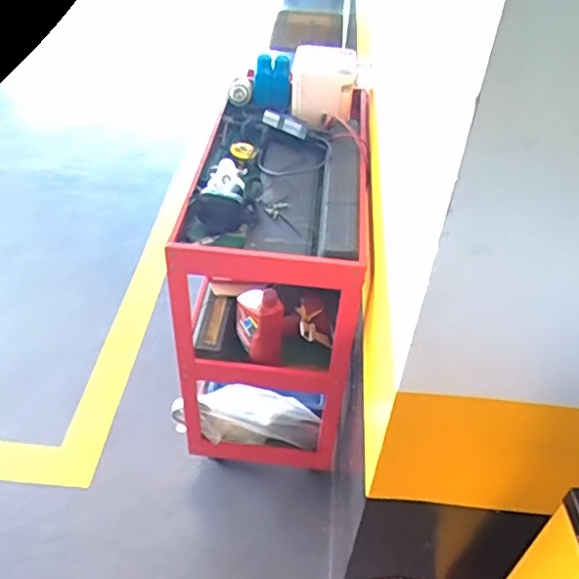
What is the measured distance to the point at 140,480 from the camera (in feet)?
4.891

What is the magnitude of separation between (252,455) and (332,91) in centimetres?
84.8

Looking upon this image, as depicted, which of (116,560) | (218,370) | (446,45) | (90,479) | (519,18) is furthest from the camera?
(90,479)

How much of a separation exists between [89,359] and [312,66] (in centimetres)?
107.3

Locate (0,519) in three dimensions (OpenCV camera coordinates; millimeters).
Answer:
(-667, 532, 1369)

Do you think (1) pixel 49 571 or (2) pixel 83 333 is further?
(2) pixel 83 333

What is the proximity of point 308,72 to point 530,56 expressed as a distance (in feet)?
3.168

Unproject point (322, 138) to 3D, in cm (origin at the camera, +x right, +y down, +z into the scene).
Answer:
(6.9, -31.9, 125.2)

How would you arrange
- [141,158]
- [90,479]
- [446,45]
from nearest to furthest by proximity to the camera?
[446,45] < [90,479] < [141,158]

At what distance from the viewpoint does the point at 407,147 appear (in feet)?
3.086

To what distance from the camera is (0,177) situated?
89.71 inches

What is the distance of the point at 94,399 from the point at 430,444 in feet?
3.758

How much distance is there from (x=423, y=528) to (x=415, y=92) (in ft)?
2.417

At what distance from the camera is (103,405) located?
161.2 cm

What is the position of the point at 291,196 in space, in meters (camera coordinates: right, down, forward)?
(0.005, -0.183, 1.165)

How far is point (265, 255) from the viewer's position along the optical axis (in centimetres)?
99.5

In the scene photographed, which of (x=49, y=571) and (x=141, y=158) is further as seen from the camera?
(x=141, y=158)

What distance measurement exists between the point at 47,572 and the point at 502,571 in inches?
37.74

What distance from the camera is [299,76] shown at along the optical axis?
1323mm

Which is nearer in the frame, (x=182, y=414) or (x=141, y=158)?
(x=182, y=414)

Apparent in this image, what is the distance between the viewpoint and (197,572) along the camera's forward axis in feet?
4.482

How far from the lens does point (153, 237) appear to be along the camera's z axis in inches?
77.35

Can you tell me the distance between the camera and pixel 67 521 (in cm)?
137.9
